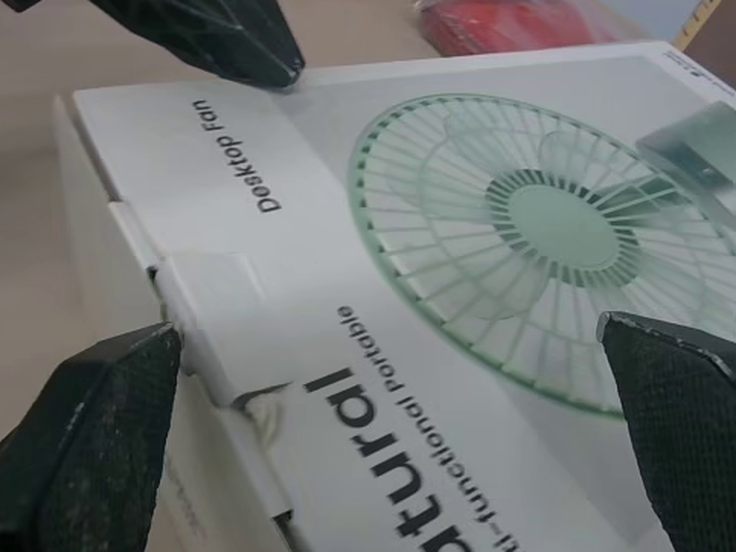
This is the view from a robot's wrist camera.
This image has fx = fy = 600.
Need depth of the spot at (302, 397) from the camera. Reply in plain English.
The spot at (302, 397) is at a depth of 0.099 m.

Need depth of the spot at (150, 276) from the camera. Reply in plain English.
The spot at (150, 276) is at a depth of 0.110 m.

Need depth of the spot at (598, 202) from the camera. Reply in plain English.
The spot at (598, 202) is at a depth of 0.166 m.

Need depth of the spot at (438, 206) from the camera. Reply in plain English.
The spot at (438, 206) is at a depth of 0.143 m.

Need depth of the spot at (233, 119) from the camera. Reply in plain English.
The spot at (233, 119) is at a depth of 0.145 m.

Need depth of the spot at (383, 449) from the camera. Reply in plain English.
The spot at (383, 449) is at a depth of 0.096 m.

